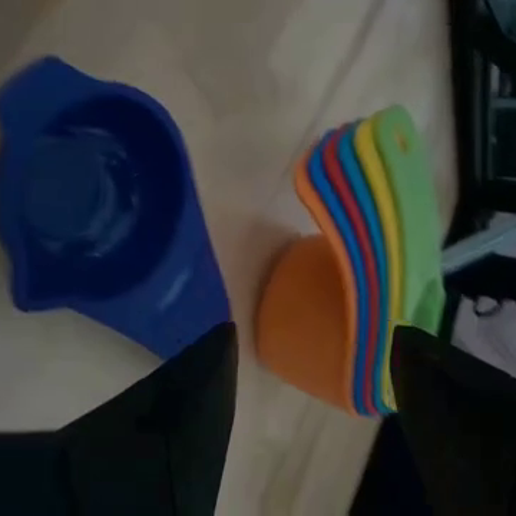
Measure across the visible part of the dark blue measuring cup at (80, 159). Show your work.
True size ≈ 7.2 cm
Opposite edges: (52, 57), (131, 338)
Size in pixels = √((131 − 52)² + (338 − 57)²) = 292 px
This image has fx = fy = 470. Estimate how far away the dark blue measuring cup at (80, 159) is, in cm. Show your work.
Depth = focal length × true size / size in pixels = 470 × 7.2 / 292 = 11.6 cm
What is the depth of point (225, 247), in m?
0.187
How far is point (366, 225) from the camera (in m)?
0.159
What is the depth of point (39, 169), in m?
0.111
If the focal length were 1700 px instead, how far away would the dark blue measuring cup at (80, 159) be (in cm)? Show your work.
Depth = focal length × true size / size in pixels = 1700 × 7.2 / 292 = 41.9 cm
